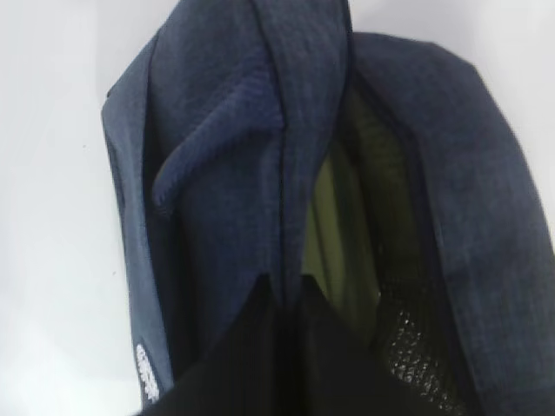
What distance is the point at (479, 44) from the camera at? Roughly 27.9cm.
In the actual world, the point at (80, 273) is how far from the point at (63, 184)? It's about 5.2cm.
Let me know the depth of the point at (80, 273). 25.0cm, roughly.
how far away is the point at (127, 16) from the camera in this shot Looks like 24.9cm.
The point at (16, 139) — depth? About 24.4cm from the camera.
